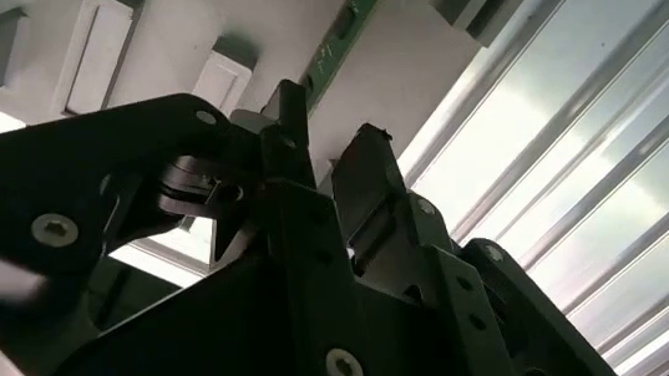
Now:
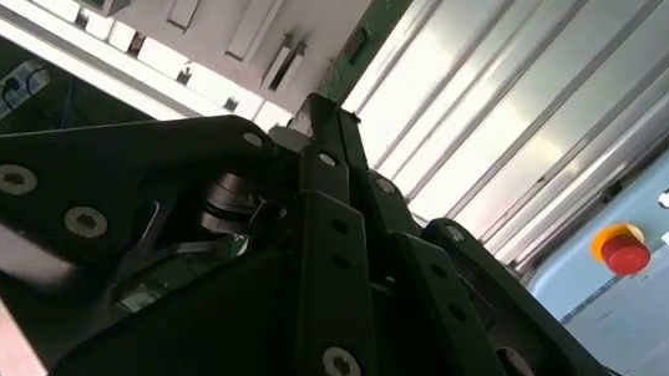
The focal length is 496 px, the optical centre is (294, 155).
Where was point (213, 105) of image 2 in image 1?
hidden
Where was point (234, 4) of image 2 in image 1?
[173, 81]
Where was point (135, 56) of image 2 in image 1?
hidden
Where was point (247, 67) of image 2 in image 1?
hidden
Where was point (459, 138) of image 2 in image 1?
[529, 260]
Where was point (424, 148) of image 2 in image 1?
hidden
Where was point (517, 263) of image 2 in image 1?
out of view
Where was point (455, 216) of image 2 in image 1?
hidden
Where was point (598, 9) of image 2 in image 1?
out of view
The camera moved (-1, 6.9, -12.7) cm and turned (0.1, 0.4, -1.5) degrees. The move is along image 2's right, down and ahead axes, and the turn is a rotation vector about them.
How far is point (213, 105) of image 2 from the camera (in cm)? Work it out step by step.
In image 1: hidden, so can't triangulate
Estimated depth: about 37.1 cm
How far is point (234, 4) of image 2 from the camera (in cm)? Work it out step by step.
In image 1: (173, 81)
Lens distortion: small
Corrected for the turn = (173, 81) rotated by (-0.1, -0.4, 1.5) degrees = (171, 79)
Shift in y = 79 - 4 = 75 px
Pixels from centre = 79 - 155 = -76 px
Depth = (focal length * move down - pixels from centre * move ahead) / shift = (496 * 6.9 - (-76) * (-12.7)) / 75 = (3422.4 - 965.2) / 75 = 2457.2 / 75 = 32.8 cm
